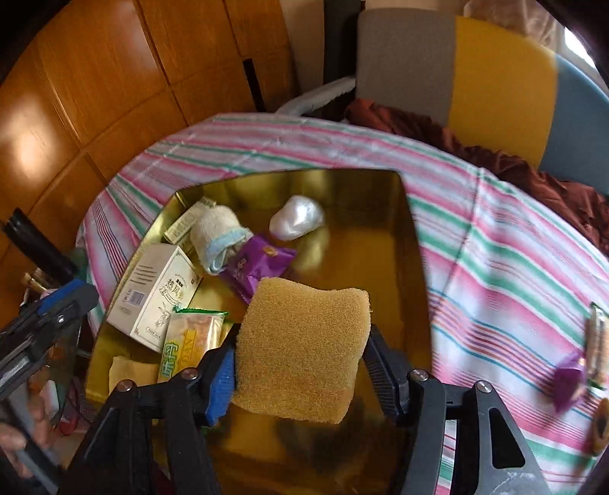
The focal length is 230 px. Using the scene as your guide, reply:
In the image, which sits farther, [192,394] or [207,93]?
[207,93]

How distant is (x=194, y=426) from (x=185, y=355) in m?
0.13

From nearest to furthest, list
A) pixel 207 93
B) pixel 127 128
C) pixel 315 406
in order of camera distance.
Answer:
pixel 315 406 < pixel 127 128 < pixel 207 93

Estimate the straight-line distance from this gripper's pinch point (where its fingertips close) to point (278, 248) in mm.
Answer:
91

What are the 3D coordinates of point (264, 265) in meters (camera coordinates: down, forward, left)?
(0.000, 0.193, 0.032)

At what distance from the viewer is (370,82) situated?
25.50 inches

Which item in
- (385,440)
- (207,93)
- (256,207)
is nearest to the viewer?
(385,440)

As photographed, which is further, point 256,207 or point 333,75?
point 333,75

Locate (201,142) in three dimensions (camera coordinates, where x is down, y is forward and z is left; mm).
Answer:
(-297, 470, 246)

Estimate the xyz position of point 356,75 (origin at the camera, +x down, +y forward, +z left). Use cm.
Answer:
(-73.5, 66.3, -20.5)

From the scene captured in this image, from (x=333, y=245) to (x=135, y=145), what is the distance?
817 mm

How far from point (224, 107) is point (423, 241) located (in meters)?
1.01

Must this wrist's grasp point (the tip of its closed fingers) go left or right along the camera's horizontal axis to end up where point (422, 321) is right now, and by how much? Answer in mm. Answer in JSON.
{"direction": "right", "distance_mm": 74}

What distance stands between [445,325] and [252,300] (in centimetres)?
15.4

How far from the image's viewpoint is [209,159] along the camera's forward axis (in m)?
0.40

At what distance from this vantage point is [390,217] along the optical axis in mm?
228

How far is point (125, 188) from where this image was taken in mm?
448

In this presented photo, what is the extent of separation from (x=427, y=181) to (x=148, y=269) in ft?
1.08

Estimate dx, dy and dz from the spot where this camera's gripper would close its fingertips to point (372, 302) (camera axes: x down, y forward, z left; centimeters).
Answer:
(-0.6, 5.6, -5.6)

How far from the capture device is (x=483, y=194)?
236mm

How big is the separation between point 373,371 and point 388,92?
0.92 metres

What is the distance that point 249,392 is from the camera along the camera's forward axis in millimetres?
91

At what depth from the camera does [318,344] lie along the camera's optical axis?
0.09m

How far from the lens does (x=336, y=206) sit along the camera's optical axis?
25.0 centimetres

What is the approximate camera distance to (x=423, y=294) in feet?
0.44

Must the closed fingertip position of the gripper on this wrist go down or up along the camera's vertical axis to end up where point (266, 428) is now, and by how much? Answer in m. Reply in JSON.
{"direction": "down", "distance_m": 0.086}
